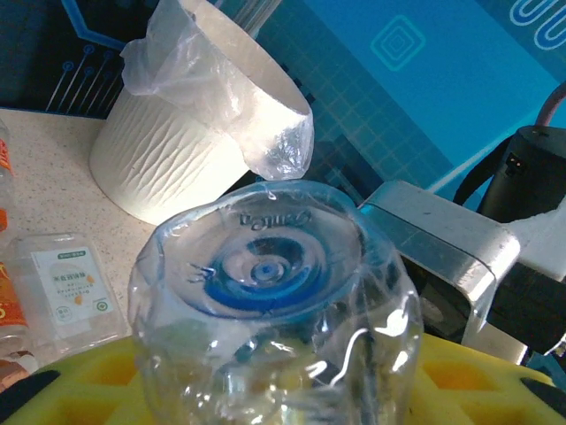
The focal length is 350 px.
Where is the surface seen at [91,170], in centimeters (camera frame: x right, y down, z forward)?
(-31.0, -6.7, 55.3)

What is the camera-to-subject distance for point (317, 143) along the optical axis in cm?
70.3

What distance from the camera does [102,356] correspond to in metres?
0.070

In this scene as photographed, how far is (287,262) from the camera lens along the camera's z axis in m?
0.073

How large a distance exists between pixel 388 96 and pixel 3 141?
59.2cm

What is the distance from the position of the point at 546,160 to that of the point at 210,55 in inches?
14.45

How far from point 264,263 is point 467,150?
618 mm

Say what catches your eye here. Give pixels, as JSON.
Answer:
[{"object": "clear bottle", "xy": [265, 292]}]

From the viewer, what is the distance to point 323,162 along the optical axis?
27.69 inches

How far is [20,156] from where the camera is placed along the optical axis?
0.481 metres

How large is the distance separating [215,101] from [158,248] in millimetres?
390

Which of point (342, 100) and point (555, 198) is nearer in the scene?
point (555, 198)

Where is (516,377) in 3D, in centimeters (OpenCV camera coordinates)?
(4.2, 3.0, 6.2)

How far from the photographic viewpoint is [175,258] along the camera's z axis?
7.5 centimetres

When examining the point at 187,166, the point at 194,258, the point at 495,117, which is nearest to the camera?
the point at 194,258

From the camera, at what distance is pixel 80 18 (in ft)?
1.629

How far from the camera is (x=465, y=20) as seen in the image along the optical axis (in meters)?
0.559

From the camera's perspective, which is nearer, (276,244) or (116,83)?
(276,244)
